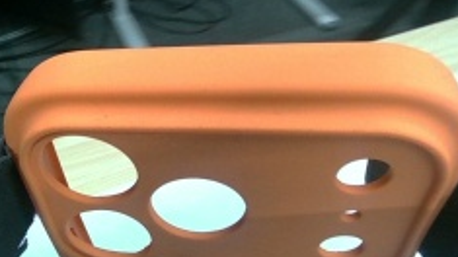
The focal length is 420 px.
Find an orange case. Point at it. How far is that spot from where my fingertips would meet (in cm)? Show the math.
Where the fingertips would meet: pixel (207, 125), depth: about 11.4 cm
Orange case: pixel (248, 115), depth: about 5.9 cm
Forward = object depth - fingertip depth = 5.9 - 11.4 = -5.5 cm
Right of the fingertips: about 0.1 cm
Down from the fingertips: about -0.5 cm
Straight-line distance = sqrt(forward^2 + right^2 + down^2) = sqrt((-5.5)^2 + 0.1^2 + (-0.5)^2) = 5.5 cm
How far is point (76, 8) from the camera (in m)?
1.43
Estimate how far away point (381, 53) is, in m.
0.06
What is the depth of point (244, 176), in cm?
6.5
